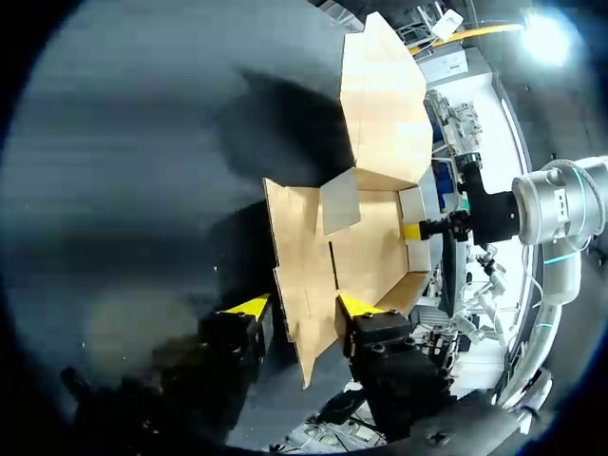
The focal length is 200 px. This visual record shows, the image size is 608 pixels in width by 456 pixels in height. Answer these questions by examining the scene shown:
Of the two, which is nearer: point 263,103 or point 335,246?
point 263,103

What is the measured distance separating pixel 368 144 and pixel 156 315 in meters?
0.189

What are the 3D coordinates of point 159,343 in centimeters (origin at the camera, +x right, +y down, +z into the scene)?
(-8.0, 6.6, 7.3)

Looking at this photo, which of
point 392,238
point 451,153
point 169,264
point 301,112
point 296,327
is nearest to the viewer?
point 169,264

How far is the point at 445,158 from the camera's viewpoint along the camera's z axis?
328.1 cm

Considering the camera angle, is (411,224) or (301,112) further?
(411,224)

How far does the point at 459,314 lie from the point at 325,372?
1.939 meters

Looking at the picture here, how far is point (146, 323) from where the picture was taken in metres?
0.071

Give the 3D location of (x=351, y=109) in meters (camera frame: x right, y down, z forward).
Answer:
(0.033, -0.082, 0.126)

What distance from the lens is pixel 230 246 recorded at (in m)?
0.113

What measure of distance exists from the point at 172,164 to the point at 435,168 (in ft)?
15.034

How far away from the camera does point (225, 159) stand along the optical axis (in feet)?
0.382

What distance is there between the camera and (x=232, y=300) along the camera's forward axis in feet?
0.355

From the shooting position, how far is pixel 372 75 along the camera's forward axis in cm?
12.9

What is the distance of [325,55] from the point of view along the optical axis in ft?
0.731

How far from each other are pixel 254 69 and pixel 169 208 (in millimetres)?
140

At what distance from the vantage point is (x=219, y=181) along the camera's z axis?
113 millimetres

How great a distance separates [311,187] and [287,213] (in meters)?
0.040

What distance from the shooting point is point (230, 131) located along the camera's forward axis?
119mm

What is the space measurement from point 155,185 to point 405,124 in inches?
9.44

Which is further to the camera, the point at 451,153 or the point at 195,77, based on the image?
the point at 451,153

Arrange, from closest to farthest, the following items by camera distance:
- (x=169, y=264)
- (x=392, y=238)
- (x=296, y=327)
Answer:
(x=169, y=264) < (x=296, y=327) < (x=392, y=238)

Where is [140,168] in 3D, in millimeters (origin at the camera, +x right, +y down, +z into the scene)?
(-90, -30, 79)
